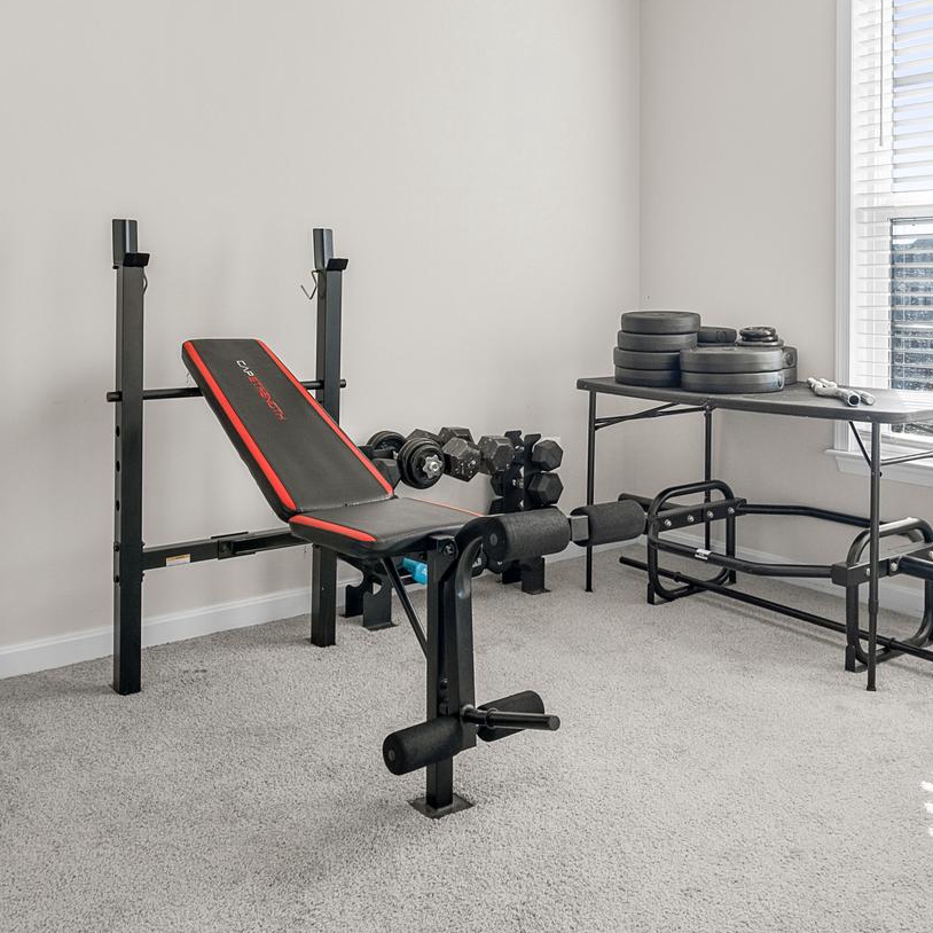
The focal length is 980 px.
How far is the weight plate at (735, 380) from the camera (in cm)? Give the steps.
Endpoints: (681, 381), (789, 381)
Real span ≈ 34.5 cm
Apparent span = 789 − 681 = 108 px
Depth = focal length × real span / apparent span = 980 × 34.5 / 108 = 313.1 cm
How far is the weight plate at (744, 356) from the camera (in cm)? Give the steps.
Endpoints: (681, 359), (794, 357)
Real span ≈ 35.6 cm
Apparent span = √((794 − 681)² + (359 − 357)²) = 113 px
Depth = focal length × real span / apparent span = 980 × 35.6 / 113 = 308.7 cm
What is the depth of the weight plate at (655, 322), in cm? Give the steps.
Endpoints: (620, 322), (700, 322)
Real span ≈ 26.2 cm
Apparent span = 700 − 620 = 80 px
Depth = focal length × real span / apparent span = 980 × 26.2 / 80 = 320.9 cm
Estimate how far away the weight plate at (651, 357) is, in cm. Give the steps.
Endpoints: (613, 355), (680, 360)
Real span ≈ 22.3 cm
Apparent span = √((680 − 613)² + (360 − 355)²) = 67 px
Depth = focal length × real span / apparent span = 980 × 22.3 / 67 = 326.2 cm
